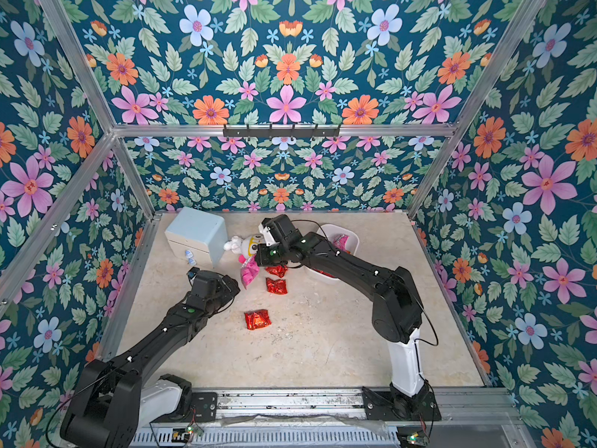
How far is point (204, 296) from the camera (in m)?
0.671
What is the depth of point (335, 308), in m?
0.938
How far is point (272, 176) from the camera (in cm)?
113.1
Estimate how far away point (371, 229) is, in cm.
116.9
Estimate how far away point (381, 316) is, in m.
0.530
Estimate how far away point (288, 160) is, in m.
1.069
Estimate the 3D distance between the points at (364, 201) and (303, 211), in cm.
27.4
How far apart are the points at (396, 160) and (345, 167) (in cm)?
19.5
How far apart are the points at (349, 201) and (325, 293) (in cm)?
46.8
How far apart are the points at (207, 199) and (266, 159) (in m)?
0.334
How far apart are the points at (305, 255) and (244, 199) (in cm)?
62.6
